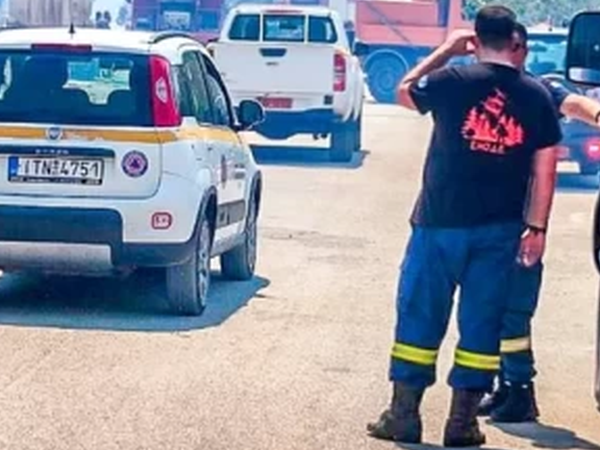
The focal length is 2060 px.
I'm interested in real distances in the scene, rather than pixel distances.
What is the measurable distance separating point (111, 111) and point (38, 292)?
1.74 m

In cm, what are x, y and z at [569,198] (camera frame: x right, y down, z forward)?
(312, -30, 2399)

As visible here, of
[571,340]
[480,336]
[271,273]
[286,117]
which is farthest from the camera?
[286,117]

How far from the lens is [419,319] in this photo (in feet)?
30.0

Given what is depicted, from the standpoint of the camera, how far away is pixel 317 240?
18.0 m

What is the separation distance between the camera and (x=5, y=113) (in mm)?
12757

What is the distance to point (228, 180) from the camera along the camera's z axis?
14058 mm

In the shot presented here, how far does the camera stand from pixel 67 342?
1170 cm

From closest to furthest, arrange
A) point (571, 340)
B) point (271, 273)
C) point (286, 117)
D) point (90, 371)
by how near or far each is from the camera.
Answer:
point (90, 371) < point (571, 340) < point (271, 273) < point (286, 117)

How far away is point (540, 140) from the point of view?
9179mm

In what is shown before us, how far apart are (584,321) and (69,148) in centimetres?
370

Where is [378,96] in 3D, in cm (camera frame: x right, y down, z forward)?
(184, -302, 4884)

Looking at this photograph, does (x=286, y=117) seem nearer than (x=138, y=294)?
No

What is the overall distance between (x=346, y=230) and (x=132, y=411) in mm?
9504

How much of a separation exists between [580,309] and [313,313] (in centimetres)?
216

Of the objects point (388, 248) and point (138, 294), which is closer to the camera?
point (138, 294)

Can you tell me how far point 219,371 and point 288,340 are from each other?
4.33ft

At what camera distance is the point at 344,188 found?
2382cm

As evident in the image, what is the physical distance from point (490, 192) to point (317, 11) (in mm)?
19038

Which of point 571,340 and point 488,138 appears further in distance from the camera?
point 571,340

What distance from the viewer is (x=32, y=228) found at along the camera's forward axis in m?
12.6

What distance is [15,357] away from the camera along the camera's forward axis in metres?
11.1

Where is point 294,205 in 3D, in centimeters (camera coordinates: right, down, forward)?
(-5, -20, 2134)
